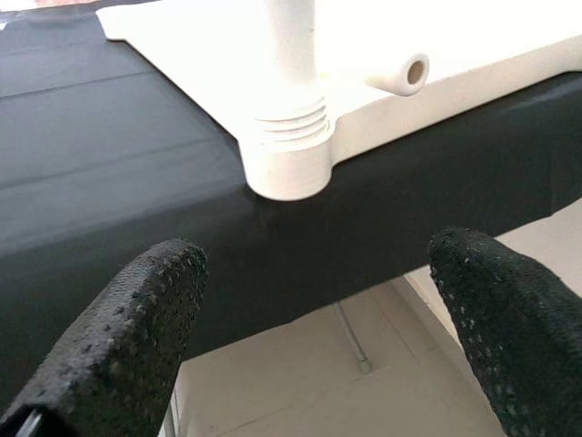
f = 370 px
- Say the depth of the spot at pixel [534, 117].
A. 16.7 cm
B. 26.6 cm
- B
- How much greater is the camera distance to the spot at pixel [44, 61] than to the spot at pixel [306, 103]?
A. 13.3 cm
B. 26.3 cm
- B
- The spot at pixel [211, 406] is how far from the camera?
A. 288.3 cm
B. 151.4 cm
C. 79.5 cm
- C
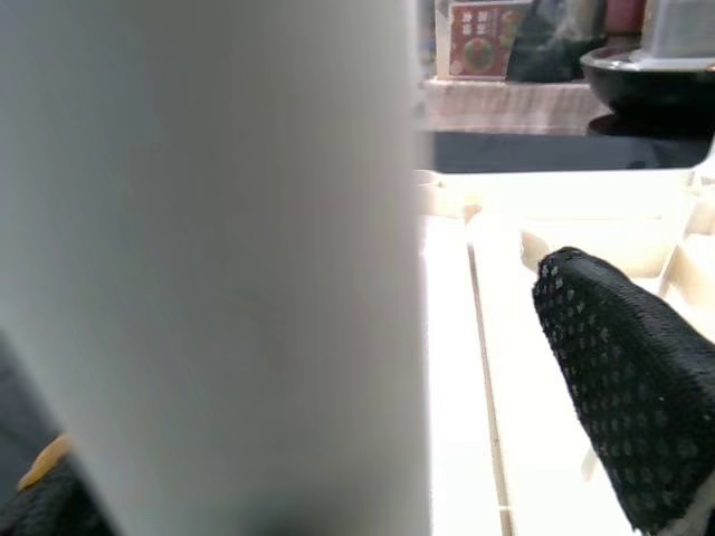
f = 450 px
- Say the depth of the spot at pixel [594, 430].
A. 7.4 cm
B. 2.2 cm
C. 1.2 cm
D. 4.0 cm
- A
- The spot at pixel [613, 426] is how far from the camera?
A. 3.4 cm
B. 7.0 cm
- B
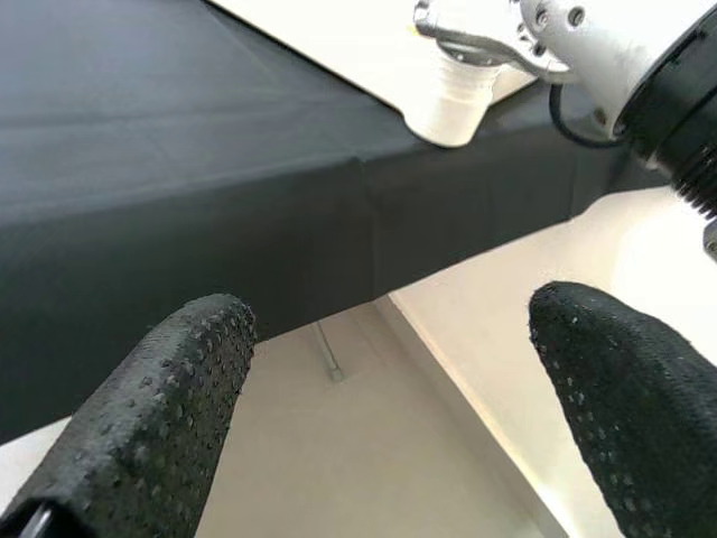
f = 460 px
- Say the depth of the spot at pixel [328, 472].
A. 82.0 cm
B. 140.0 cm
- A
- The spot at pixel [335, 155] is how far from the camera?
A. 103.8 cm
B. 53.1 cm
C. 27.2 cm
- C
